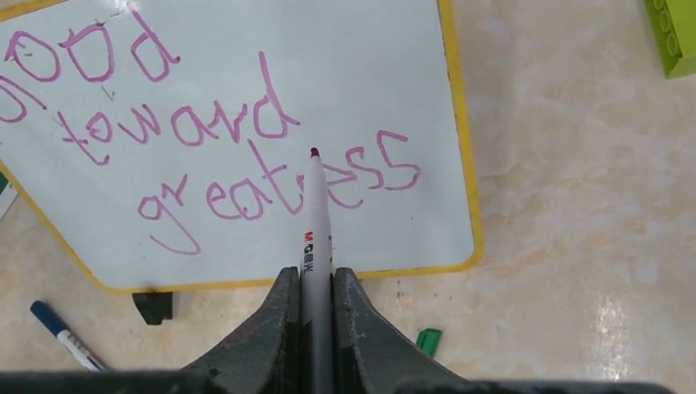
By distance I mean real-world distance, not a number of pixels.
Prompt: distance between point (612,165) and point (255,188)?
Response: Approximately 224 mm.

Prompt: Depth estimate for point (255,188), please.
Response: About 288 mm from the camera.

Prompt: Give me the range from the camera to point (83,23).
Response: About 240 mm from the camera.

Prompt: Tell me the distance from the viewpoint to point (485,154).
Response: About 332 mm.

Prompt: Please report the distance between the lens and point (577,28).
Response: Maybe 330 mm.

Prompt: Tell me how far into the scene point (131,262) sits, measured from the camera.
Response: 349 mm.

